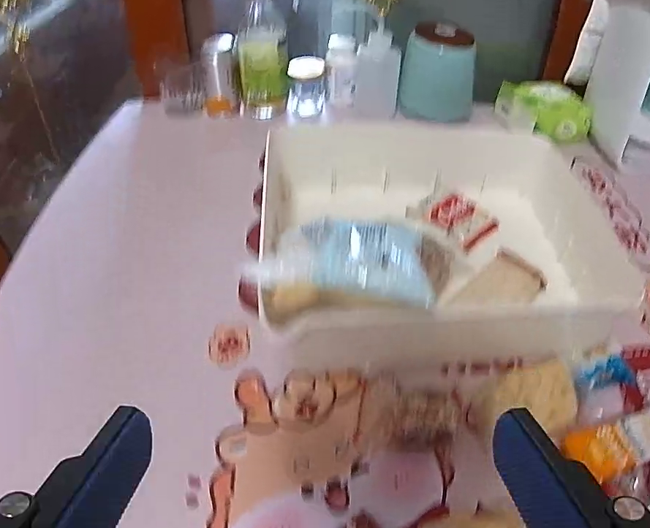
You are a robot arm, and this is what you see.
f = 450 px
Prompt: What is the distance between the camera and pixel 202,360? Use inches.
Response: 14.2

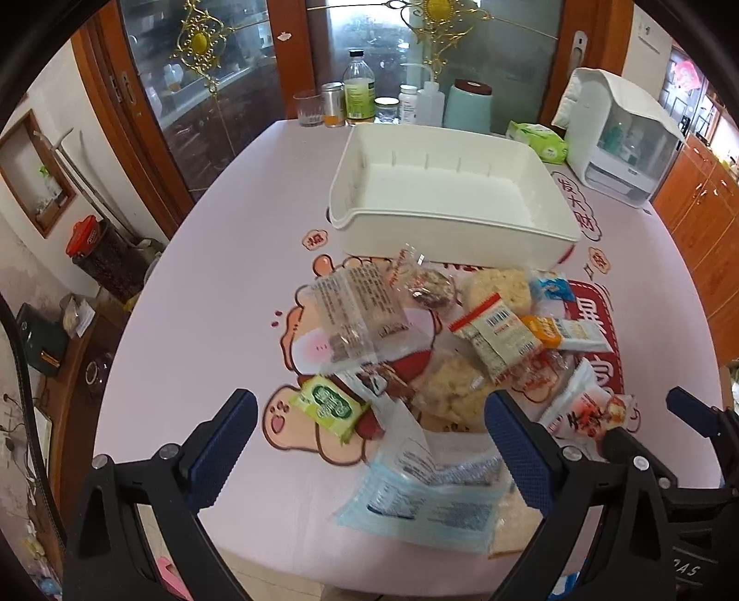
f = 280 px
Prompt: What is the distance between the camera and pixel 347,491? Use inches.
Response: 9.1

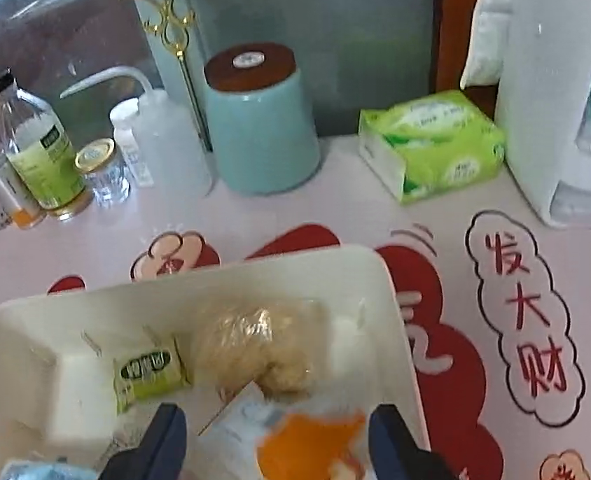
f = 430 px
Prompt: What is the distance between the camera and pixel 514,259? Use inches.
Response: 14.6

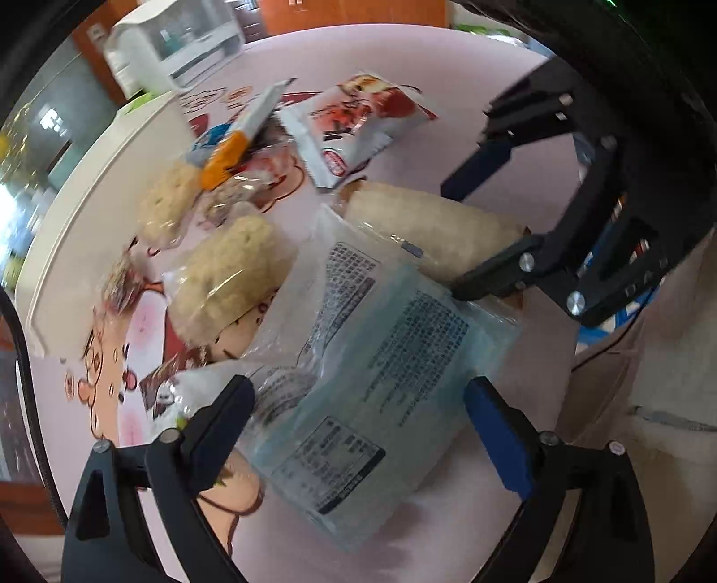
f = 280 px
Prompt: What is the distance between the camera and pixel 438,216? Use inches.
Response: 6.1

